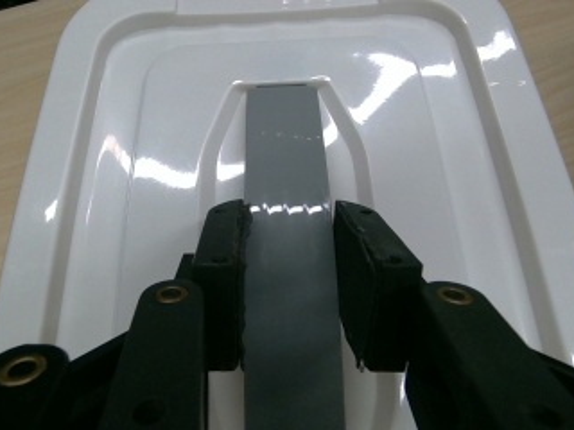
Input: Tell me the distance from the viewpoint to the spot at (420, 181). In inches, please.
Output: 4.4 in
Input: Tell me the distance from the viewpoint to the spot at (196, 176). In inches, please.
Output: 4.5 in
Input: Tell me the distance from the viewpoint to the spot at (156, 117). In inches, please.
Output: 4.9 in
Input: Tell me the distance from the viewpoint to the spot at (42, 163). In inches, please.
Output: 4.4 in
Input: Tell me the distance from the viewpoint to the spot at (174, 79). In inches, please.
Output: 5.2 in
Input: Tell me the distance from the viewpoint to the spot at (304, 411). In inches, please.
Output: 3.3 in
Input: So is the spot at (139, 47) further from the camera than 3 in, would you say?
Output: Yep
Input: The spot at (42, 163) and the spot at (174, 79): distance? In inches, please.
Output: 2.0 in
